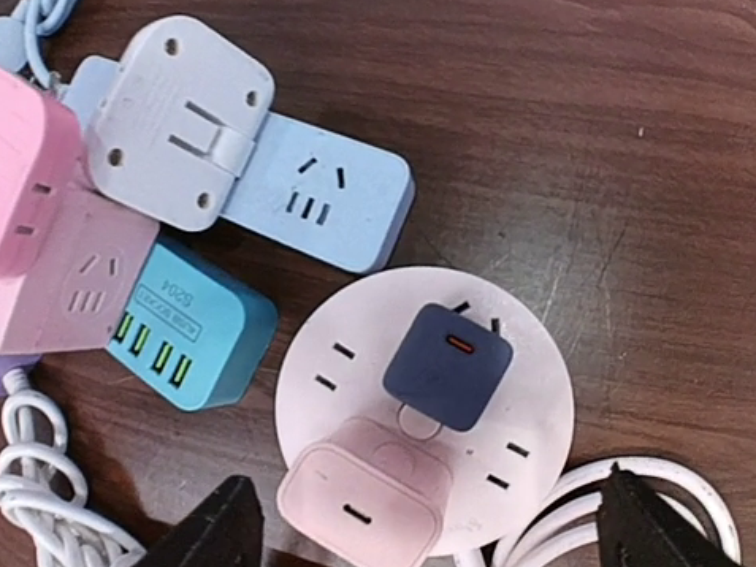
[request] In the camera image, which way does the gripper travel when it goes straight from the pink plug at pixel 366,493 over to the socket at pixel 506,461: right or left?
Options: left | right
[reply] right
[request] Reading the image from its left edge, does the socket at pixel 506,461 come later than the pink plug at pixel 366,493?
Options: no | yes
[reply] yes
